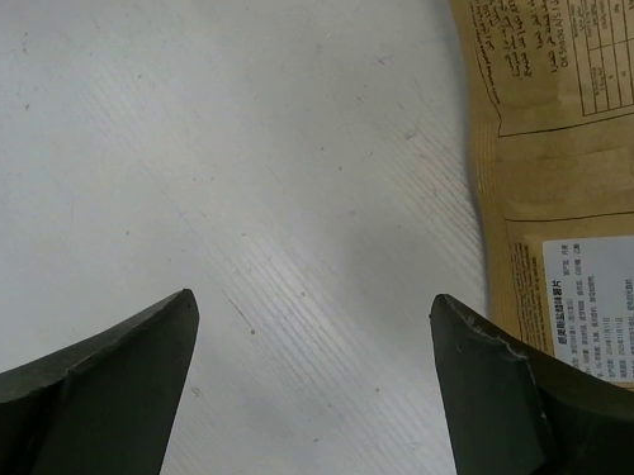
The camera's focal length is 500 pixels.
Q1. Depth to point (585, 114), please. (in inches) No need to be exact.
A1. Depth: 7in.

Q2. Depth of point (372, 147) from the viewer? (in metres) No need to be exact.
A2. About 0.25m.

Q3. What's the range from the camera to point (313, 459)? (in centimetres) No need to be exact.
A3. I'd estimate 26cm.

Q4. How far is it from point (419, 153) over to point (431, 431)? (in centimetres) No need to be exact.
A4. 14cm

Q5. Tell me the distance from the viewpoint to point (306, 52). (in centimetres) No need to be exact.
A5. Around 26cm.

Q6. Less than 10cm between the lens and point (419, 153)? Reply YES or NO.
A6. NO

